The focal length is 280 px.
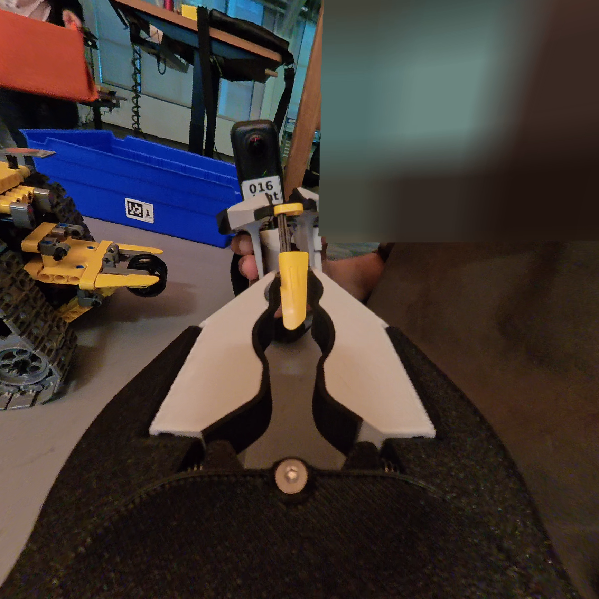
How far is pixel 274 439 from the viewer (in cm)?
20.4

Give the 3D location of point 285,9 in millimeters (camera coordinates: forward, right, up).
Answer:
(4544, -246, 4731)

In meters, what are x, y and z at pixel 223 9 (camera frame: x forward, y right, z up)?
(4.975, -1.372, 5.203)

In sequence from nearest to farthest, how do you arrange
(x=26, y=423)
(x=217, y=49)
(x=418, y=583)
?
(x=418, y=583), (x=26, y=423), (x=217, y=49)

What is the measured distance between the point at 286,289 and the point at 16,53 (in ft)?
5.89

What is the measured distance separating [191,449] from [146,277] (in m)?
0.18

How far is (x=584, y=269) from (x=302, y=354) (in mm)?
222

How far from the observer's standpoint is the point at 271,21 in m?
4.98

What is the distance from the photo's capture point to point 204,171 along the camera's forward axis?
564mm

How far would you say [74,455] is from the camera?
62 millimetres

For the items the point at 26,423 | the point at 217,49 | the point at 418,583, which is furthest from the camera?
the point at 217,49

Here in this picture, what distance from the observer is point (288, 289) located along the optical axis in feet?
0.43

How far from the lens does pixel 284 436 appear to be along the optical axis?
208mm

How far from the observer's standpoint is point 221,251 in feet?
1.48

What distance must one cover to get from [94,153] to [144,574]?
1.565ft

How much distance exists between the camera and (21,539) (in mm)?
128

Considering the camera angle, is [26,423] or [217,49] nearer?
[26,423]

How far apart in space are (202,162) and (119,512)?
2.046 feet

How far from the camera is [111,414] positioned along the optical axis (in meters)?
0.07

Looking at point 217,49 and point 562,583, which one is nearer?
point 562,583

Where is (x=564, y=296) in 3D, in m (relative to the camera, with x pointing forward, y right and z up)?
(0.178, 0.166, 0.002)

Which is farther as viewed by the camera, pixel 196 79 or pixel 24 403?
pixel 196 79

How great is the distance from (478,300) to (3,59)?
185.0 cm
